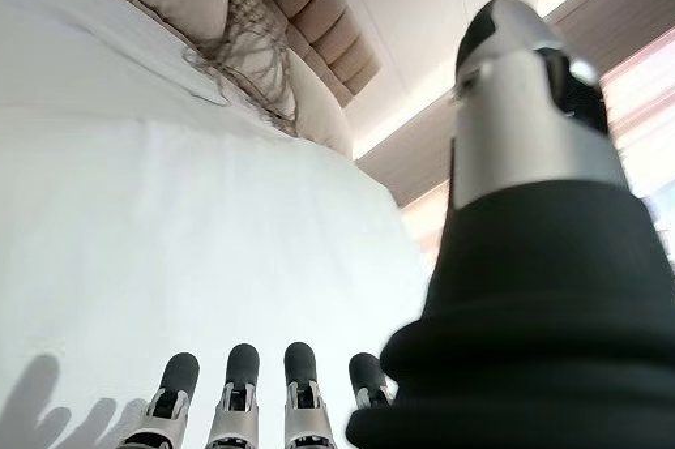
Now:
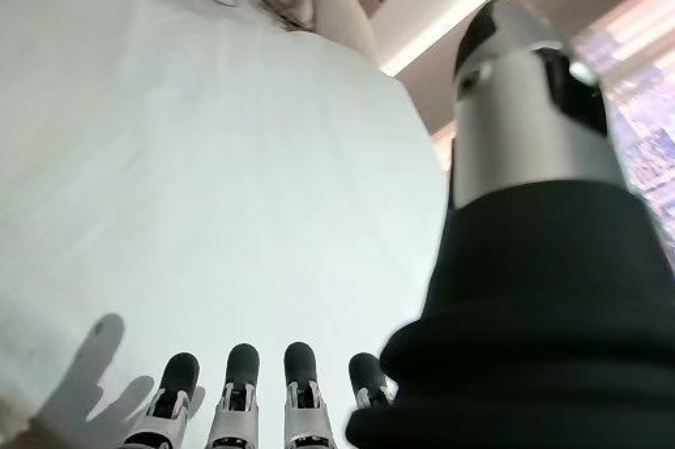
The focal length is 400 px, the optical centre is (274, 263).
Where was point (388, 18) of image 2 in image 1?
[359, 109]
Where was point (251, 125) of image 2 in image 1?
[256, 244]
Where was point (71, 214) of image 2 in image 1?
[87, 374]
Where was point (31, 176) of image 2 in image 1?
[48, 333]
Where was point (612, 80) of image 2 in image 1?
hidden
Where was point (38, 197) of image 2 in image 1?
[54, 357]
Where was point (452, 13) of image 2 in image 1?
[414, 103]
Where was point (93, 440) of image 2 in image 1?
out of view
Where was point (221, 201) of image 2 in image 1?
[233, 336]
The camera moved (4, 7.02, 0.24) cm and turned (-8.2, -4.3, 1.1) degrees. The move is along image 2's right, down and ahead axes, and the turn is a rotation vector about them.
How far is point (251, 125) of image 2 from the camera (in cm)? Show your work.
Same point in image 1: (256, 244)
Lens distortion: small
Without the rotation = (256, 244) rotated by (8.2, 4.3, -1.1) degrees = (285, 186)
Shift in y = 186 - 125 = 61 px
Pixels from centre = 186 - 263 = -77 px
Depth = (focal length * move down - pixels from centre * move ahead) / shift = (400 * 7.02 - (-77) * 0.24) / 61 = (2808 - (-18.48)) / 61 = 2826.48 / 61 = 46.3 cm
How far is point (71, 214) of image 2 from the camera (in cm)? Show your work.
Same point in image 1: (87, 374)
Lens distortion: small
Without the rotation = (87, 374) rotated by (8.2, 4.3, -1.1) degrees = (129, 315)
Shift in y = 315 - 214 = 101 px
Pixels from centre = 315 - 263 = 52 px
Depth = (focal length * move down - pixels from centre * move ahead) / shift = (400 * 7.02 - 52 * 0.24) / 101 = (2808 - 12.48) / 101 = 2795.52 / 101 = 27.7 cm
